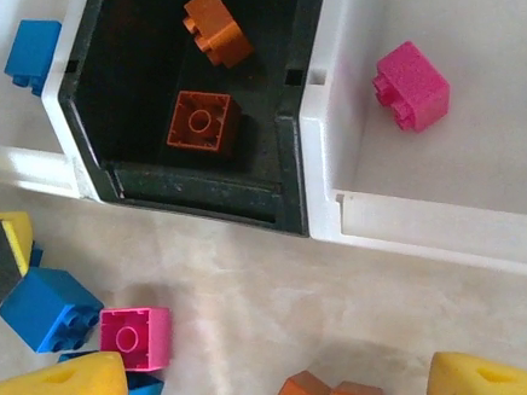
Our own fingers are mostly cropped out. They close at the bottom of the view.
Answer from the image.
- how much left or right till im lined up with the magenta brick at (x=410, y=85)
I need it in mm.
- 63 mm right
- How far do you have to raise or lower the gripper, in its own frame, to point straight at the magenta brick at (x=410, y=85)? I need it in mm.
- 24 mm up
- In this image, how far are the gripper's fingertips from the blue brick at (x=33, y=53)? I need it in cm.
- approximately 29.0 cm
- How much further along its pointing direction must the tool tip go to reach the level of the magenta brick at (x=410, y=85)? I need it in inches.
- approximately 5.9 in
